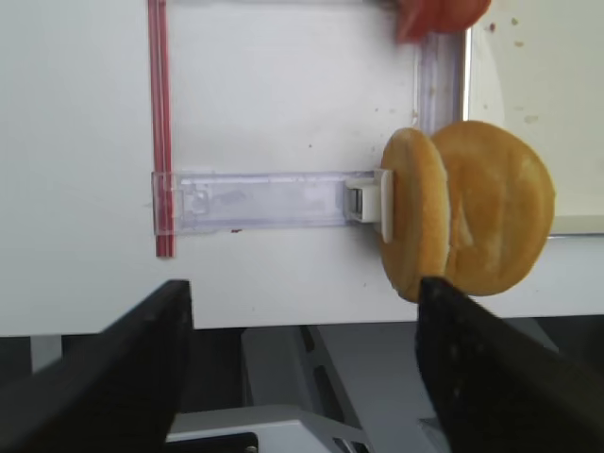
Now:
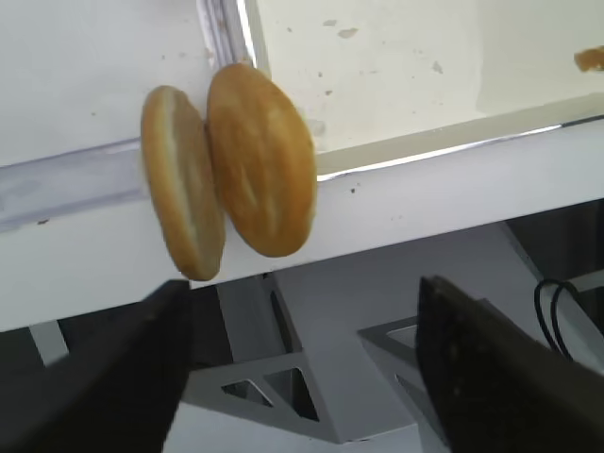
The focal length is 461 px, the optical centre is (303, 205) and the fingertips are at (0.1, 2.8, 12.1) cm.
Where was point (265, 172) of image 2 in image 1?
[500, 212]
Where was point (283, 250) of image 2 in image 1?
[493, 289]
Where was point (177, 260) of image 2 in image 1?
[411, 277]
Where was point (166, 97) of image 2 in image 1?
[425, 135]
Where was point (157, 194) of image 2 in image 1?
[427, 209]
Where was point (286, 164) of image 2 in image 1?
[535, 206]
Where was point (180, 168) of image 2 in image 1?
[448, 192]
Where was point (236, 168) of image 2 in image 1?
[455, 207]
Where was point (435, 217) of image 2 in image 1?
[579, 296]
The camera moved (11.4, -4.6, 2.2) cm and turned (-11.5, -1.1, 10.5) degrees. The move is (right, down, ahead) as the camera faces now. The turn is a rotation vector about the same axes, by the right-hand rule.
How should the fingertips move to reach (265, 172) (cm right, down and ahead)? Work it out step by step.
Same point in image 1: (500, 212)
Lens distortion: small
With the camera's turn undone = (500, 212) rotated by (11.5, 1.1, -10.5) degrees = (505, 80)
Parallax in x = 505 − 265 = 240 px
Pixels from centre = 505 − 303 = 202 px
Depth = (focal length × move right − pixels from centre × move ahead) / parallax = (461 × 11.4 − 202 × 2.2) / 240 = (5255.4 − 444.4) / 240 = 4811 / 240 = 20.0 cm
Right of the camera = (x − centre x) × depth / focal length = (265 − 303) × 20.0 / 461 = -1.6 cm
Down from the camera = (y − centre y) × depth / focal length = (172 − 205) × 20.0 / 461 = -1.4 cm
From the fingertips = (right, down, depth) − fingertips = (-1.6, -1.4, 20.0) − (0.1, 2.8, 12.1) = (-1.7, -4.2, 7.9) cm
Between the fingers? no
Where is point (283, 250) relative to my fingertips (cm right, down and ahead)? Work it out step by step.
Same point in image 1: (493, 289)
Lens distortion: small
With the camera's turn undone = (493, 289) rotated by (11.5, 1.1, -10.5) degrees = (505, 160)
Parallax in x = 505 − 283 = 222 px
Pixels from centre = 505 − 303 = 202 px
Depth = (focal length × move right − pixels from centre × move ahead) / parallax = (461 × 11.4 − 202 × 2.2) / 222 = (5255.4 − 444.4) / 222 = 4811 / 222 = 21.7 cm
Right of the camera = (x − centre x) × depth / focal length = (283 − 303) × 21.7 / 461 = -0.9 cm
Down from the camera = (y − centre y) × depth / focal length = (250 − 205) × 21.7 / 461 = 2.1 cm
From the fingertips = (right, down, depth) − fingertips = (-0.9, 2.1, 21.7) − (0.1, 2.8, 12.1) = (-1.0, -0.7, 9.6) cm
Between the fingers? no
